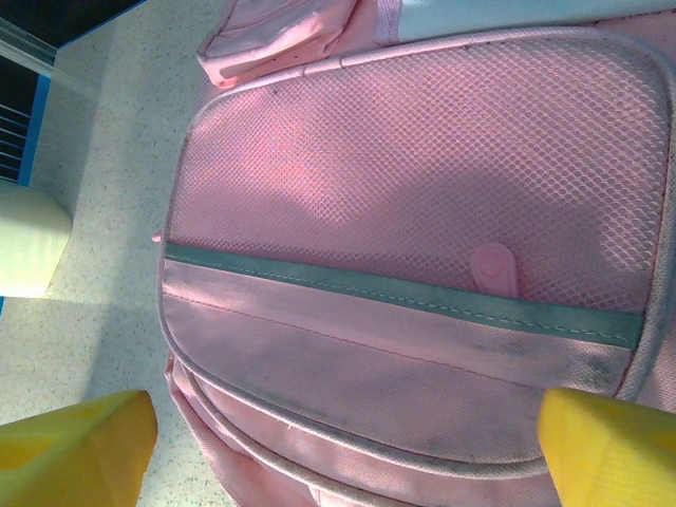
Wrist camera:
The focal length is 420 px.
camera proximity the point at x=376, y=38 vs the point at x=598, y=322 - The point at x=598, y=322
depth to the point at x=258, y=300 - 184 millimeters
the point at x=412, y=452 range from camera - 133 millimeters
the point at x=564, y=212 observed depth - 125 millimeters
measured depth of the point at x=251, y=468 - 218 millimeters
